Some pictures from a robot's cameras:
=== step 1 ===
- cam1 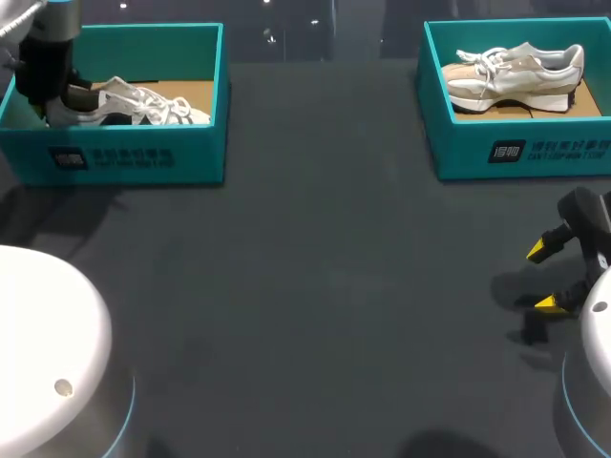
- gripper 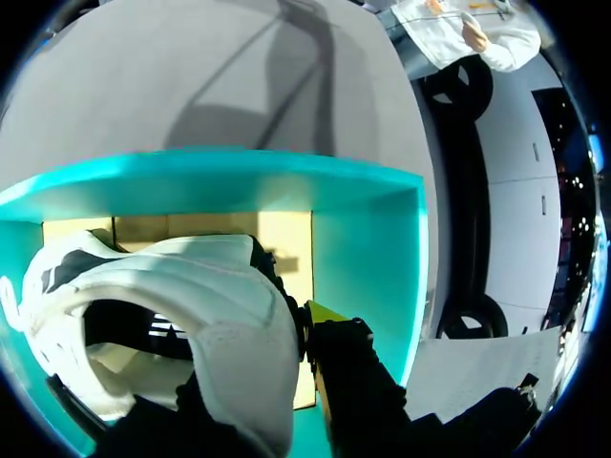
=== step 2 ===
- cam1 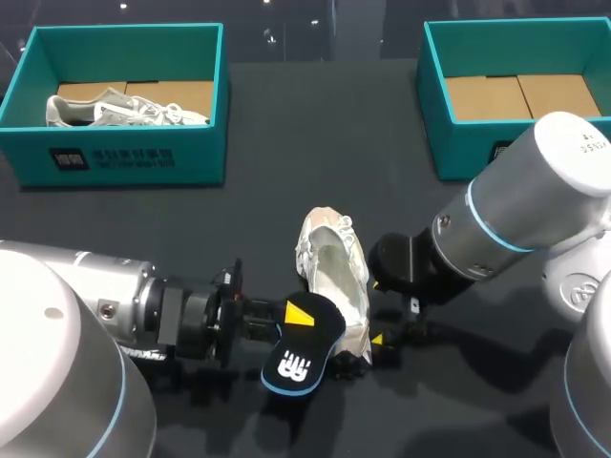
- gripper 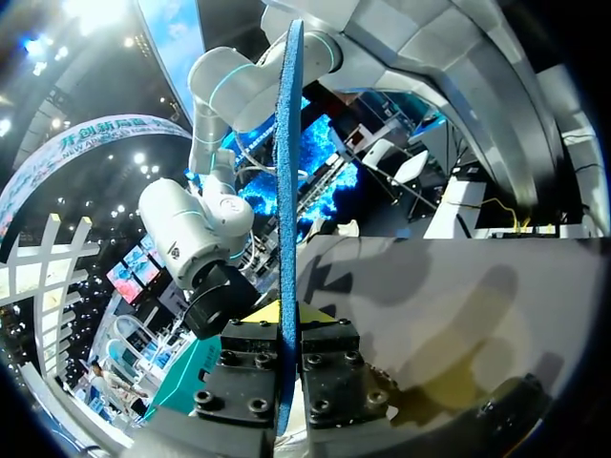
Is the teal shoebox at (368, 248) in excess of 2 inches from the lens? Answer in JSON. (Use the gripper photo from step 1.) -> {"value": true}
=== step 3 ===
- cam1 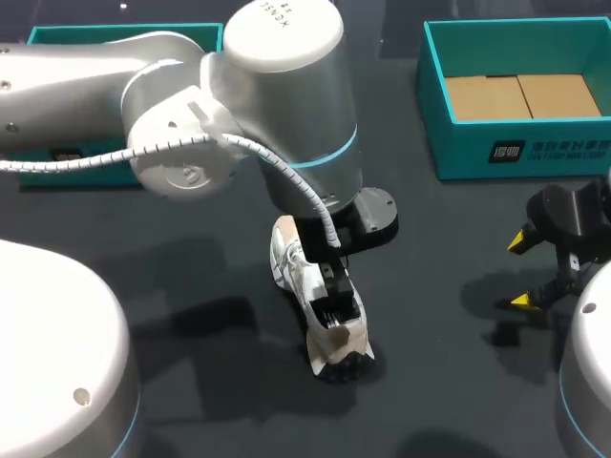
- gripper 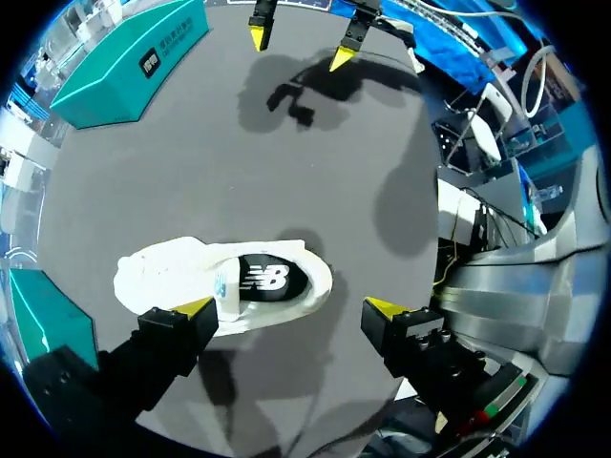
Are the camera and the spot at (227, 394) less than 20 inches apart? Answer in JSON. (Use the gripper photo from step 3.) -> {"value": true}
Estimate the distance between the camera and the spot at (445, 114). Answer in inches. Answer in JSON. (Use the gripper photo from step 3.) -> {"value_in": 54.6}
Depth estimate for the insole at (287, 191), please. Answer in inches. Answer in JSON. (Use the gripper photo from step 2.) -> {"value_in": 3.1}
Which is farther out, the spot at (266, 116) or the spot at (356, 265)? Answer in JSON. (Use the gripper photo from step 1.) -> {"value": "spot at (266, 116)"}
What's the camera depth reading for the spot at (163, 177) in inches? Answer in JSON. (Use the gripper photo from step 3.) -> {"value_in": 10.2}
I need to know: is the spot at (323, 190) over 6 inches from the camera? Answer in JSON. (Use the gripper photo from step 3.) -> {"value": true}
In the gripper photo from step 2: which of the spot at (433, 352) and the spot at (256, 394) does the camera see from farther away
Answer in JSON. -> {"value": "spot at (433, 352)"}
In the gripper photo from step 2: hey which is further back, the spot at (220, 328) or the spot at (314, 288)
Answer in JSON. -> {"value": "spot at (314, 288)"}
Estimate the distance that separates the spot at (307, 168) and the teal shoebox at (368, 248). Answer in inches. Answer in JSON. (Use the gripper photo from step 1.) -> {"value_in": 3.4}
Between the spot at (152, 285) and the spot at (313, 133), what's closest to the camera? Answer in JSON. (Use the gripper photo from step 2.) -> {"value": "spot at (313, 133)"}
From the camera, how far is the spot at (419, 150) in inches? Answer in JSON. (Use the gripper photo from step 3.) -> {"value_in": 13.1}
